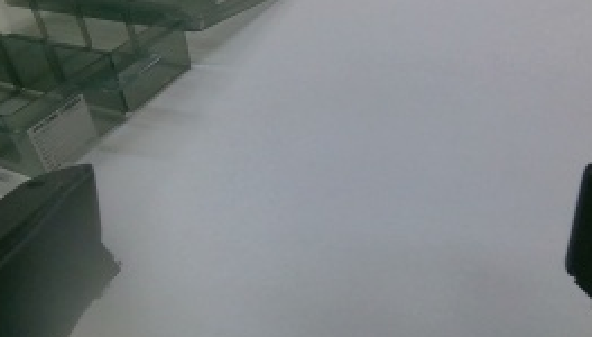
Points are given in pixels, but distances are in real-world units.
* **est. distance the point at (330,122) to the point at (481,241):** 0.102 m.
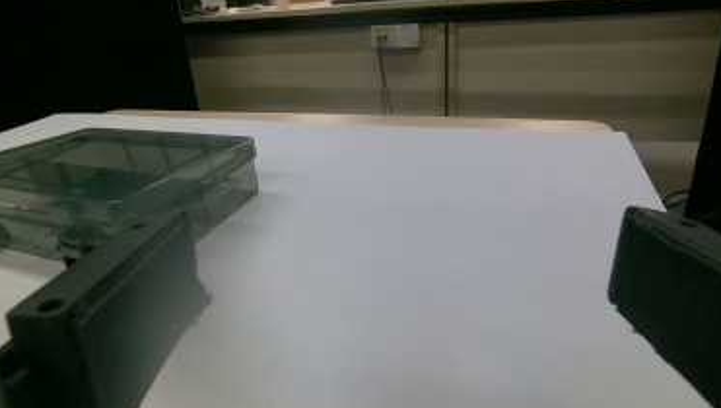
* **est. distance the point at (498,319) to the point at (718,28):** 1.577 m.
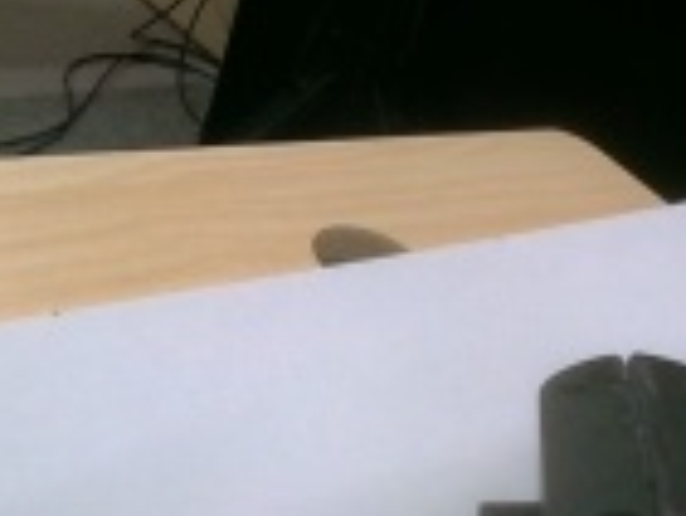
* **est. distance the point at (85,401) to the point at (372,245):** 0.188 m.
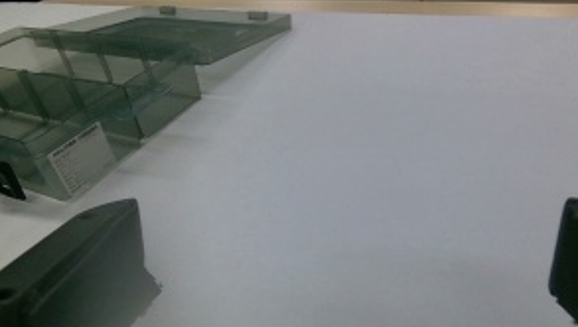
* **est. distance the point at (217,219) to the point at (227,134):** 0.077 m.
